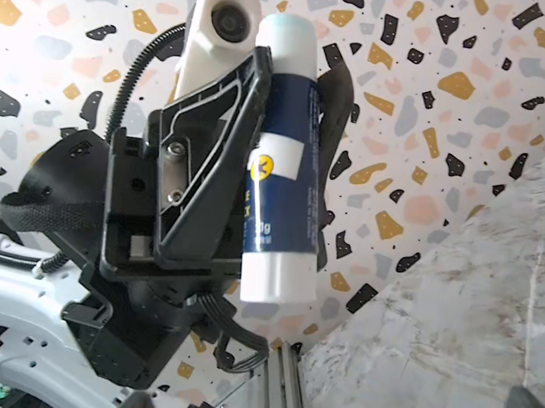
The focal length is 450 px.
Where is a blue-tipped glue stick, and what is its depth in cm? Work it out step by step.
Location: (283, 182)
Edge pixels: (276, 303), (296, 16)
Span in pixels = √((296 - 276)² + (303 - 16)²) = 288 px
Real span ≈ 9.4 cm
Distance from the camera = focal length · real span / span in pixels = 450 · 9.4 / 288 = 14.7 cm
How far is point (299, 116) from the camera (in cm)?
15.3
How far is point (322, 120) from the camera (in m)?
0.161
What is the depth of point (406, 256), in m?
0.777
